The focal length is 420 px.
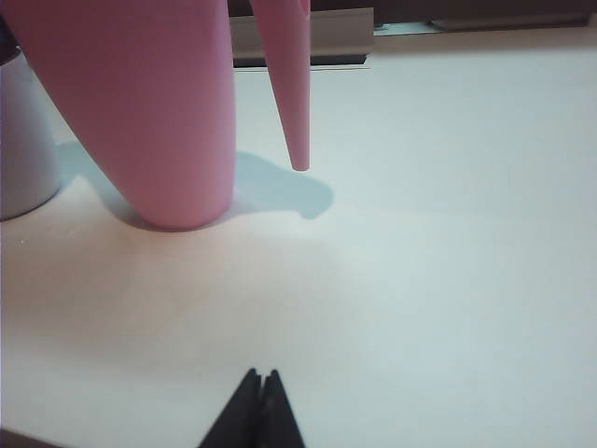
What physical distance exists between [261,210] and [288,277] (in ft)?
0.284

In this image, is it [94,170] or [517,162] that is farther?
[94,170]

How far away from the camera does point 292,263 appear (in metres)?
0.302

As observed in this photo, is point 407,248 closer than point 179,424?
No

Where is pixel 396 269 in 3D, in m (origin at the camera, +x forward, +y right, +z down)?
(0.285, 0.063, 0.031)

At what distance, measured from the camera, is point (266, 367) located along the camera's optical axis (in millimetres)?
238

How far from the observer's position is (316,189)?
0.376 metres

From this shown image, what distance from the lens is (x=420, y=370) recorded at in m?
0.226

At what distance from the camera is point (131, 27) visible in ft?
0.721

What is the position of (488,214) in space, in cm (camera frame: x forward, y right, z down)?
(32.0, 13.8, -0.6)

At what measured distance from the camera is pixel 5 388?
9.71 inches

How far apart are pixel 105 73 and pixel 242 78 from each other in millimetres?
420

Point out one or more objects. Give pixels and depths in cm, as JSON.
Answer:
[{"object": "can", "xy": [141, 104], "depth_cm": 25.2}]

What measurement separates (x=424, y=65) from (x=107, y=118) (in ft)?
1.509

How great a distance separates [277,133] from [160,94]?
0.228 m

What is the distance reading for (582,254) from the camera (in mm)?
277

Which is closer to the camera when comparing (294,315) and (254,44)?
(294,315)

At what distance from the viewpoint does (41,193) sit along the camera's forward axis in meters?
0.404
